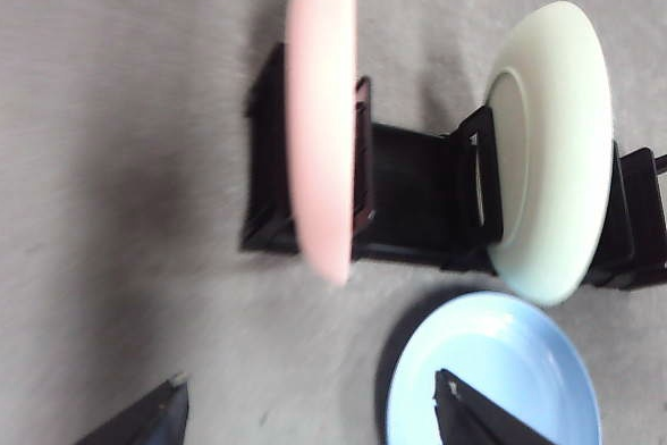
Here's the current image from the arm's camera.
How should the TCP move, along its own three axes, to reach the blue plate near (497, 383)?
5.9 inches to the right, 6.6 inches down and 10.1 inches forward.
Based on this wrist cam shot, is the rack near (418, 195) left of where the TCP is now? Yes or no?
No.
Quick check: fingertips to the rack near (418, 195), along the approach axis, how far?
12.6 inches.
